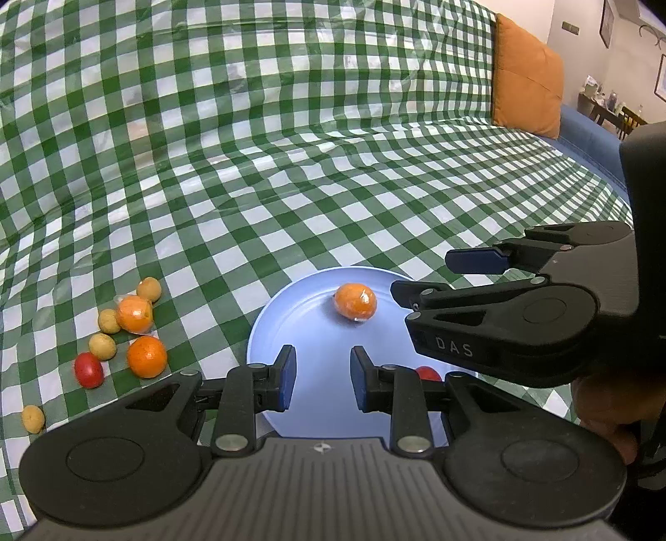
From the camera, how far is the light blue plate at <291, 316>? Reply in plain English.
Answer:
It's 29.0cm away.
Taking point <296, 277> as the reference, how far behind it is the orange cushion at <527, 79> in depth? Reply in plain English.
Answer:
41.7cm, approximately.
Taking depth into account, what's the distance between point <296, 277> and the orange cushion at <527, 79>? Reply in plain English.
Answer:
It comes to 110.4cm.
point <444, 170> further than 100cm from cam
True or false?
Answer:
false
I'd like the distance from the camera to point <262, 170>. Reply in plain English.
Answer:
The camera is 45.9cm from point <262, 170>.
